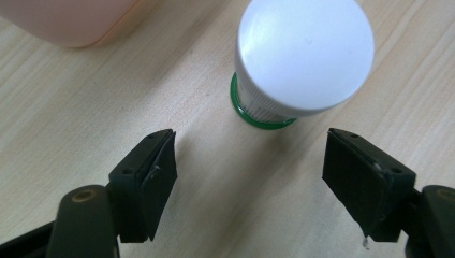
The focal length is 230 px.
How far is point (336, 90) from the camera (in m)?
0.065
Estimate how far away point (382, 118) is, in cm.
12.4
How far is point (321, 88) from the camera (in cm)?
6.5
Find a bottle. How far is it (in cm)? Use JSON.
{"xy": [301, 59], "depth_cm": 6.5}
